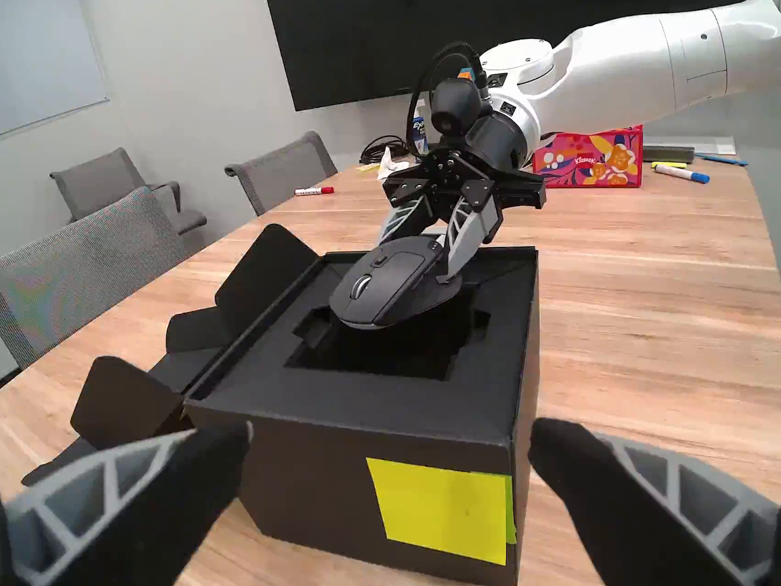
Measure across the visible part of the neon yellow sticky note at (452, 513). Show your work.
Real size ~ 8.0 cm
Edges: (378, 504), (512, 521)
Size in pixels = sqrt((512 - 378)**2 + (521 - 504)**2) = 135 px
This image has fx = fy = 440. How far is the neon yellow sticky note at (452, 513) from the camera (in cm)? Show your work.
Depth = focal length * real size / size in pixels = 440 * 8.0 / 135 = 26.1 cm
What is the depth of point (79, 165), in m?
2.13
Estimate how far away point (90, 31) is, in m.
2.10
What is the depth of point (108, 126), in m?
2.31
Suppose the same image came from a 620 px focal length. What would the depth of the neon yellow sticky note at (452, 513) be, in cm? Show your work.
Depth = focal length * real size / size in pixels = 620 * 8.0 / 135 = 36.7 cm
